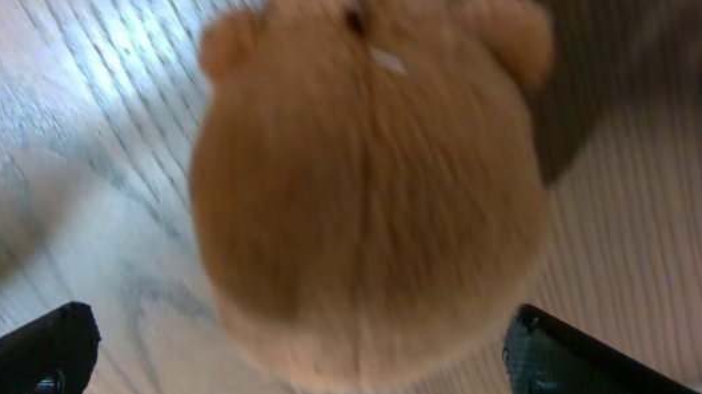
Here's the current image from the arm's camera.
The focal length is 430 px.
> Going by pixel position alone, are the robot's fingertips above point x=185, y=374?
yes
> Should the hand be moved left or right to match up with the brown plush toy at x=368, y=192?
right
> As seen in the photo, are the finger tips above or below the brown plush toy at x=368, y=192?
below
